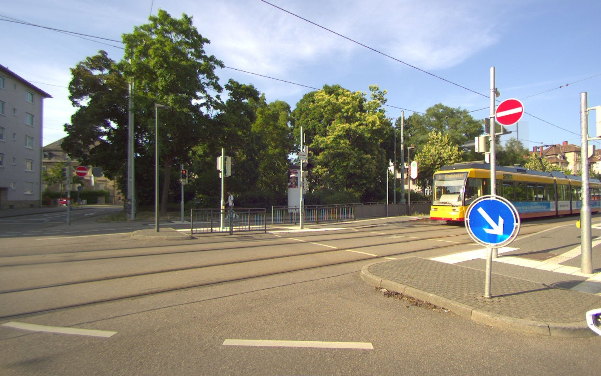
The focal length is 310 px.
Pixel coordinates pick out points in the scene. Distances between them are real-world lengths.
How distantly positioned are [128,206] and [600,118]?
21804 millimetres

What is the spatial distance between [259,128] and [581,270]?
92.5 ft

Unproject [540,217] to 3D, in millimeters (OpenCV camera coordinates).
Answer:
(15467, 1733, 20092)

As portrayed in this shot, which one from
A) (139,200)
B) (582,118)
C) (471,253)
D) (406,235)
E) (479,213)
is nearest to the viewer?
(479,213)

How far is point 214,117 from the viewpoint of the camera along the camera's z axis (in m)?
19.7

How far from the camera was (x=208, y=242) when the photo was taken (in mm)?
9230

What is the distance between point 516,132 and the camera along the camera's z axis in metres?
7.13

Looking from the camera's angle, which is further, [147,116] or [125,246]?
[147,116]

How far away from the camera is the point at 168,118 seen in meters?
16.6

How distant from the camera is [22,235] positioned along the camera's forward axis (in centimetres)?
1069

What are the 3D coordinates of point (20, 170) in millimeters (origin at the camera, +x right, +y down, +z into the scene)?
(-35542, -2399, 38801)

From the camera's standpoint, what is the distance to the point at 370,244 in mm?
9066

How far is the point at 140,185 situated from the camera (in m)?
29.8

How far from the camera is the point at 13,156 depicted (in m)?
37.6

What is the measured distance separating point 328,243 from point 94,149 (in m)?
22.2

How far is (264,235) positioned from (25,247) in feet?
21.9

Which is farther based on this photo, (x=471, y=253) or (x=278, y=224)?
(x=278, y=224)

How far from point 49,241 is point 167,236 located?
329cm

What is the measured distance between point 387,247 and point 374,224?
696cm

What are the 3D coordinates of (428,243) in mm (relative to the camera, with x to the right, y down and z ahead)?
(3785, 1552, 9278)

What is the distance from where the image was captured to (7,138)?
36297 mm

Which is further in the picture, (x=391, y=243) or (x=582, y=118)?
(x=391, y=243)

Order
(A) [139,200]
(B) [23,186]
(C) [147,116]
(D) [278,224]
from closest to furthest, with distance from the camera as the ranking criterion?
(D) [278,224], (C) [147,116], (A) [139,200], (B) [23,186]
